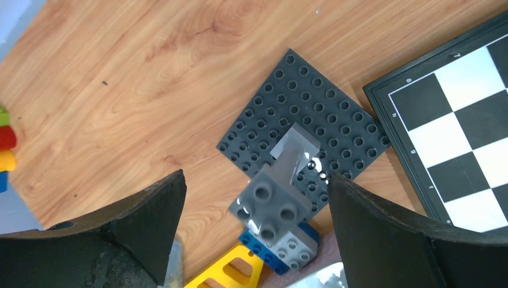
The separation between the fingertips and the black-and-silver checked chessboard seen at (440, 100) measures 16.5 centimetres.
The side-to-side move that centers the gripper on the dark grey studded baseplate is 3.8 centimetres to the right.
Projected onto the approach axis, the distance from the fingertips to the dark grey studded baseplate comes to 11.1 centimetres.
